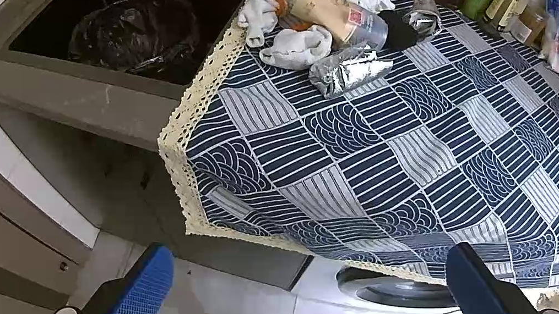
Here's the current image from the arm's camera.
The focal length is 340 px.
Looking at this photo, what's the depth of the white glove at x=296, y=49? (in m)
about 0.41 m
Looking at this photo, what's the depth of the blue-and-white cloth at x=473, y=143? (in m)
about 0.44 m
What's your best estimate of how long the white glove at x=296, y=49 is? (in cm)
about 9 cm
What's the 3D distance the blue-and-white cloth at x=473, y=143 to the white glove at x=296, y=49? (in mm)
about 273 mm
